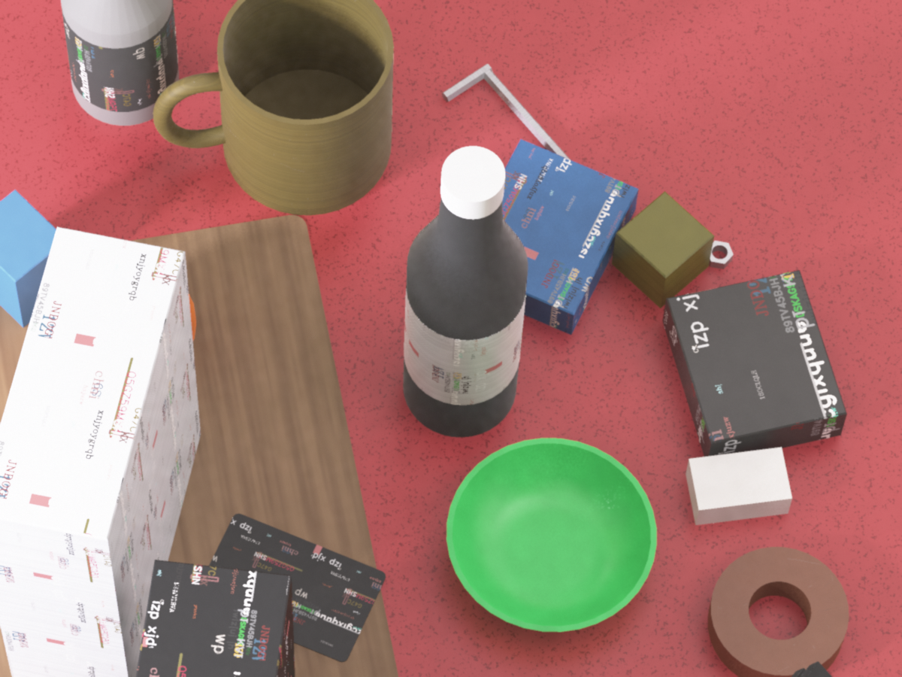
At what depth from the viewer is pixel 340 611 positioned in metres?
1.858

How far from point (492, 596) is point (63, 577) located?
0.831ft

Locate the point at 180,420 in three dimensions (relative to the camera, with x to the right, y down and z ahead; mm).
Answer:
(-135, 41, 1814)

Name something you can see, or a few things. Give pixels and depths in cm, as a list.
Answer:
- bowl (551,535): 187.7 cm
- nut (724,249): 195.4 cm

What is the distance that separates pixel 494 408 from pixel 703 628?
0.515 feet

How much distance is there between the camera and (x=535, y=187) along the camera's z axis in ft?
6.377

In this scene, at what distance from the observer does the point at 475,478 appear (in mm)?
1866

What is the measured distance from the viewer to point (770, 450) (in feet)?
6.184

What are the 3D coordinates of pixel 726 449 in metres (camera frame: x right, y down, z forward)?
(0.143, 0.058, 1.889)

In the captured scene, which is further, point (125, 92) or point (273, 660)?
point (125, 92)

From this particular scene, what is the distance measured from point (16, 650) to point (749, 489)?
1.261 ft

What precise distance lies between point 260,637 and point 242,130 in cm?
34.0

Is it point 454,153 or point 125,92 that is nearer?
point 454,153

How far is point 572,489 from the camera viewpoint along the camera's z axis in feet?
6.183

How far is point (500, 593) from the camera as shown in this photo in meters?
1.858

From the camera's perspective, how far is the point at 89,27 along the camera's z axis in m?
1.898

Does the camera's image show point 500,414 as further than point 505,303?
Yes

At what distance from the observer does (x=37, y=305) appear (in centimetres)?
170.1
